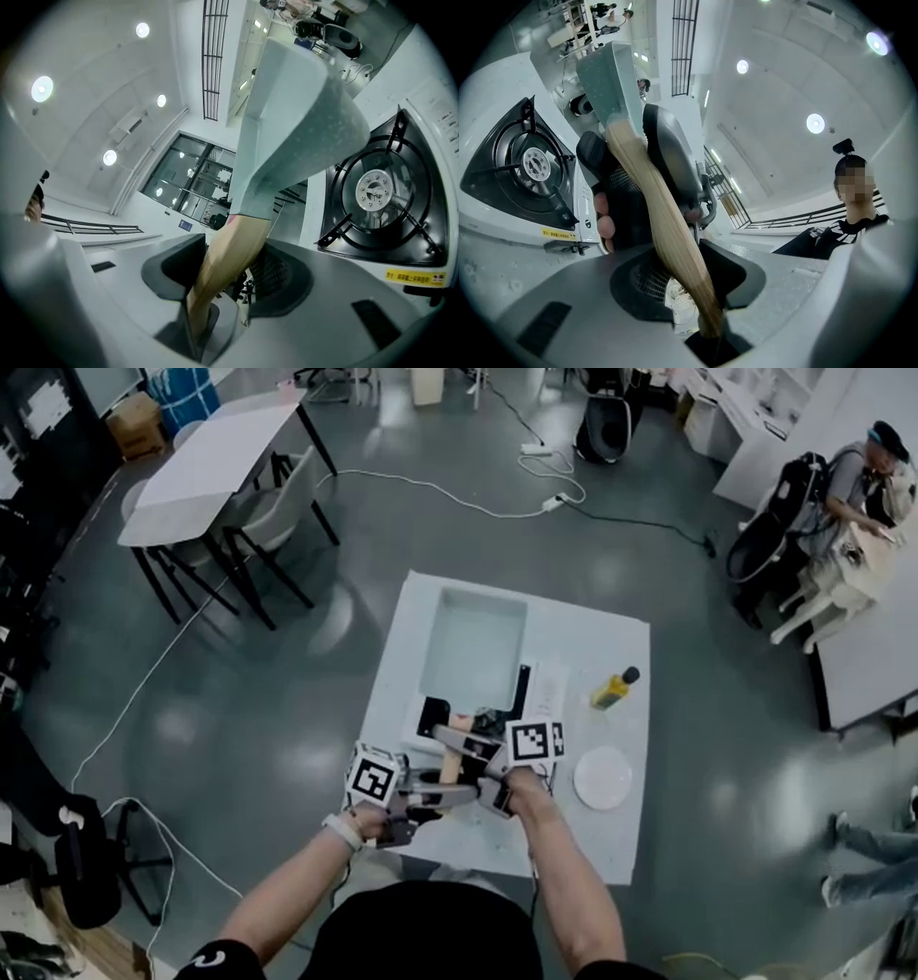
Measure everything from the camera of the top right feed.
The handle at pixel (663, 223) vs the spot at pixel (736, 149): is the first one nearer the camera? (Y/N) Y
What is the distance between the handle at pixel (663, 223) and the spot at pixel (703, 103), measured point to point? About 606.8 cm
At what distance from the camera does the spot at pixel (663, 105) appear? About 318.0 cm
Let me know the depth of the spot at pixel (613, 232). About 10.1 cm
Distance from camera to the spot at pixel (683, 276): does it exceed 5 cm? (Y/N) Y
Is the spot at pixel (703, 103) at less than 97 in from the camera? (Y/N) N
